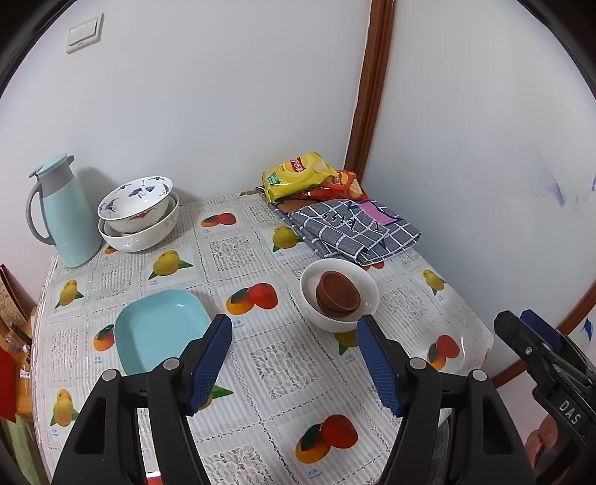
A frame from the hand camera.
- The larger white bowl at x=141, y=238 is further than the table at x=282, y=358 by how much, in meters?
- The extra depth of the larger white bowl at x=141, y=238 over the table at x=282, y=358 is 0.06 metres.
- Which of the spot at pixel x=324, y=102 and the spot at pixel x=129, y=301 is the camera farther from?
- In this photo, of the spot at pixel x=324, y=102 and the spot at pixel x=129, y=301, the more distant one is the spot at pixel x=324, y=102.
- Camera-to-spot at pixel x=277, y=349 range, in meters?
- The camera is separated from the spot at pixel x=277, y=349 by 0.31 metres.
